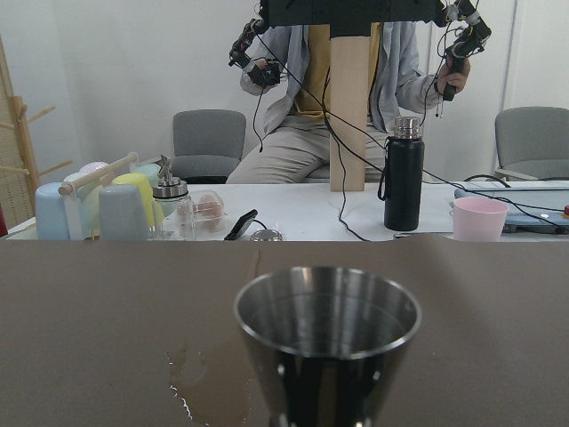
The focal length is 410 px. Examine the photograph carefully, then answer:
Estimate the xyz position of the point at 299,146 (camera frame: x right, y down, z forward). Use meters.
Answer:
(0.049, -0.240, 1.430)

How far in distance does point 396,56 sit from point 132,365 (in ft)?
4.206

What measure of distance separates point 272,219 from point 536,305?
24.30 inches

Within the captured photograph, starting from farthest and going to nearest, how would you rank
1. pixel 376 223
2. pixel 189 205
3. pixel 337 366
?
pixel 376 223 → pixel 189 205 → pixel 337 366

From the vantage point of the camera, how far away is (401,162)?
806mm

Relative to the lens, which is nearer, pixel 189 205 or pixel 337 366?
pixel 337 366

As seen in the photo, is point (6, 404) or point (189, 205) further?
point (189, 205)

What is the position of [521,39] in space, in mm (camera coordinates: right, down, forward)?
(1244, -928, 2166)

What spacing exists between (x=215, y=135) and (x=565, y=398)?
212.9cm

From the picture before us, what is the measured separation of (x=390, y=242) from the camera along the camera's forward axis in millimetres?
535

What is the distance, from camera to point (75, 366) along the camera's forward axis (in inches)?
12.96

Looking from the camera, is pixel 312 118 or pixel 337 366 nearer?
pixel 337 366

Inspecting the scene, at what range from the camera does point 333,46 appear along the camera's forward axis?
1.021 meters

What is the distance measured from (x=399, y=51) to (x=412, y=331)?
1.334m

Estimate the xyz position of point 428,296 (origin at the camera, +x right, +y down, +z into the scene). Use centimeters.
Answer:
(14.2, 8.0, 41.1)

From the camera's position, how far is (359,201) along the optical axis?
3.446 ft

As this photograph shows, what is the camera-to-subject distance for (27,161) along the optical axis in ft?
2.868

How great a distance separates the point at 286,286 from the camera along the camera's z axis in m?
0.228

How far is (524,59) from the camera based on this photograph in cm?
219.5

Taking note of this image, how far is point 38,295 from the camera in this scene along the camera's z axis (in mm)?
436

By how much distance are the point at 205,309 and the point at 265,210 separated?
2.002 feet

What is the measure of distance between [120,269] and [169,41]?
6.749ft

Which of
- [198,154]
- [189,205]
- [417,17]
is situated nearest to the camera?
[189,205]
